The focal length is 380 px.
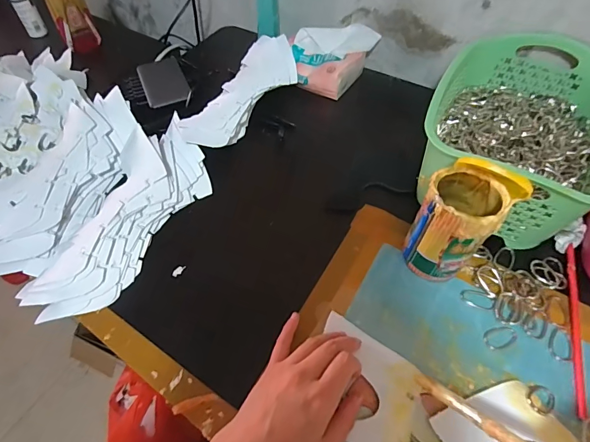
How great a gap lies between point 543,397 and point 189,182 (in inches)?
17.24

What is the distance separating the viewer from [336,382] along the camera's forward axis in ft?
1.103

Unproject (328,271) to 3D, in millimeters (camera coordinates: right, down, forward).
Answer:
(36, 56, 454)

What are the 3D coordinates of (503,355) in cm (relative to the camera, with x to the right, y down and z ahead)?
(20.1, 12.9, 41.3)

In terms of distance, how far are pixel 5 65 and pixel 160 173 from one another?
427 mm

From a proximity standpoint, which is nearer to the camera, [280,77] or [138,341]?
[138,341]

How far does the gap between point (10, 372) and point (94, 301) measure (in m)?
0.939

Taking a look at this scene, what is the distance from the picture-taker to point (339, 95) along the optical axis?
2.060ft

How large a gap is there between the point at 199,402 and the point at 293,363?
0.101m

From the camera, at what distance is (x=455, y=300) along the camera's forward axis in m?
0.443

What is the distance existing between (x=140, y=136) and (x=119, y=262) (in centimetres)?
16.9

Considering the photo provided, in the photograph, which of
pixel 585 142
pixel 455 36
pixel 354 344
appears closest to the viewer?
pixel 354 344

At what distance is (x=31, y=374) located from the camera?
1039 millimetres

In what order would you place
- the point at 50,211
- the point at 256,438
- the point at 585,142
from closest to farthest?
the point at 256,438 < the point at 50,211 < the point at 585,142

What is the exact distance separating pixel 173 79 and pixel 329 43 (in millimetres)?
275

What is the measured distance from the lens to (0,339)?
1.092 m

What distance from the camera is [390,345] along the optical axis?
0.406 meters

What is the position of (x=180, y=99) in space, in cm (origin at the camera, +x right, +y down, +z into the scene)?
(-18.9, -20.0, 59.1)

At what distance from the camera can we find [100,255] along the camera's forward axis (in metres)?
0.415

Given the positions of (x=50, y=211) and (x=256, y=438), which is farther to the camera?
(x=50, y=211)

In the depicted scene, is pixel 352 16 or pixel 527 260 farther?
pixel 352 16

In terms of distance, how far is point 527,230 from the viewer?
0.444 metres

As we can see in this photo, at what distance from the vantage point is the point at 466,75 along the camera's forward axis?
548 mm
